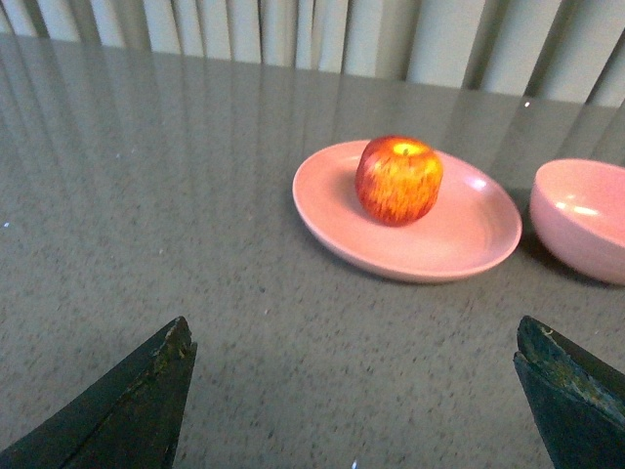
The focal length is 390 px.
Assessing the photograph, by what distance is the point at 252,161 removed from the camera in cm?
41.3

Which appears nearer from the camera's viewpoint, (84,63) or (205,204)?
(205,204)

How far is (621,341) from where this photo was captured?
0.876ft

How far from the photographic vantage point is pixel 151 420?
79 millimetres

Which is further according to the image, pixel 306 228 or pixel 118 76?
pixel 118 76

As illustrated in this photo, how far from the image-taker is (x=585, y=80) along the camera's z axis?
0.63 m

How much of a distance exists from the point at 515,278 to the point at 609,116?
19.45 inches

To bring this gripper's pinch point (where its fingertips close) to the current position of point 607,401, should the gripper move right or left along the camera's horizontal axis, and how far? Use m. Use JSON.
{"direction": "right", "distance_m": 0.045}

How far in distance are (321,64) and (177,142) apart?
0.34m

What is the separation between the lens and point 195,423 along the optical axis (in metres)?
0.20

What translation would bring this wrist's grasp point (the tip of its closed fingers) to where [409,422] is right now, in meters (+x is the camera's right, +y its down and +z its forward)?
(0.044, 0.078, 0.109)

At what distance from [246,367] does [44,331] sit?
0.418ft

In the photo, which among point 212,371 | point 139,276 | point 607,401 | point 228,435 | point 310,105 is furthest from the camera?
point 310,105

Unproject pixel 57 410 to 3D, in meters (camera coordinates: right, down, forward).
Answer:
(-0.133, 0.089, 0.202)

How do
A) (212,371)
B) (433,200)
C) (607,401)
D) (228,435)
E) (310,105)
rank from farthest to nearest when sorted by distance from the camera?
(310,105) > (433,200) > (212,371) > (228,435) > (607,401)

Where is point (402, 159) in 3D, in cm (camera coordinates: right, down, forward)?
(6.9, -6.2, 29.9)

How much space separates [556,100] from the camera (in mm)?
654

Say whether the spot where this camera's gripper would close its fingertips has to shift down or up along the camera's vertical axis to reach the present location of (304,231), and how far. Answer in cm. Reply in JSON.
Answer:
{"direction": "up", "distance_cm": 2.9}

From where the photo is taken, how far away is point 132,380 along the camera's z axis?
2.92 inches

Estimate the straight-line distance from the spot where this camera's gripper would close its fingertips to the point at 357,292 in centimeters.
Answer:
18.0

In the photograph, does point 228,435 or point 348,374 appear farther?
point 348,374

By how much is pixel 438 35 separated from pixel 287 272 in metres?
0.53

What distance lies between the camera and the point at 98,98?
51.6 centimetres

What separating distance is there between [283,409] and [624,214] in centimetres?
35.2

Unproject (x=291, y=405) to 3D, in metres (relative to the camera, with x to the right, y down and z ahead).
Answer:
(-0.011, 0.091, 0.213)

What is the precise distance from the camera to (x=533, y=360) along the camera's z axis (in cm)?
9.1

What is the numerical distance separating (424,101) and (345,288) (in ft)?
1.43
